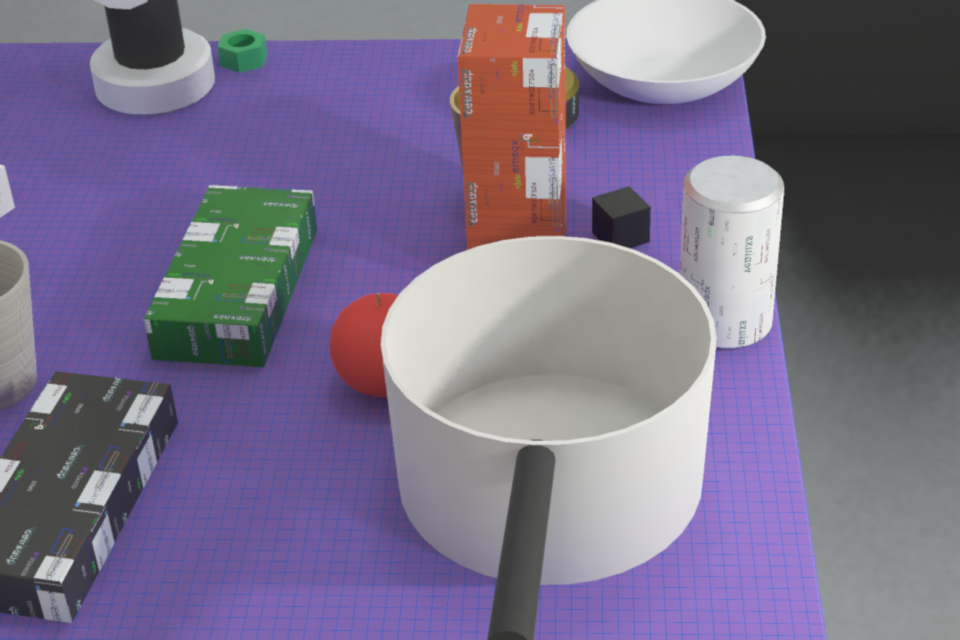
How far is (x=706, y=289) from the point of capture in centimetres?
114.5

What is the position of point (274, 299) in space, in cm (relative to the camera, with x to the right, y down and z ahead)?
(-14.5, -1.4, 119.3)

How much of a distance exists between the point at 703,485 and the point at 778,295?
5.178ft

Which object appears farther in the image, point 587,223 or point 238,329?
point 587,223

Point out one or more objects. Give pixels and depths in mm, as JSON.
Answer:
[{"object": "box", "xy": [74, 486], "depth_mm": 1038}, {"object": "bowl", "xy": [665, 46], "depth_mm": 1503}]

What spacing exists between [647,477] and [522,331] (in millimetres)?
191

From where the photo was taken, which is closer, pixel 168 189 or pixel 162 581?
pixel 162 581

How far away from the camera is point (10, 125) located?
4.757 ft

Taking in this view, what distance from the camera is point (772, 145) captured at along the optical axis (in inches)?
116.03

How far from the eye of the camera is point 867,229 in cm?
273.8

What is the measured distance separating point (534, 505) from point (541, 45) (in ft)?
1.234

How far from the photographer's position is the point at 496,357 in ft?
3.736

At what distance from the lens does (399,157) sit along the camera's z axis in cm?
138.7

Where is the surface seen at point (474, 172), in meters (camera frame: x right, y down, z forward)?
(-0.004, -0.103, 1.181)

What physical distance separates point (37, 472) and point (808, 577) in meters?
0.475

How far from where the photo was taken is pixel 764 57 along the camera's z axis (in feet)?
9.434

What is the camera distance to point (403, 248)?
1285mm

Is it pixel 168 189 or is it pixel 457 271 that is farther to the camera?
pixel 168 189
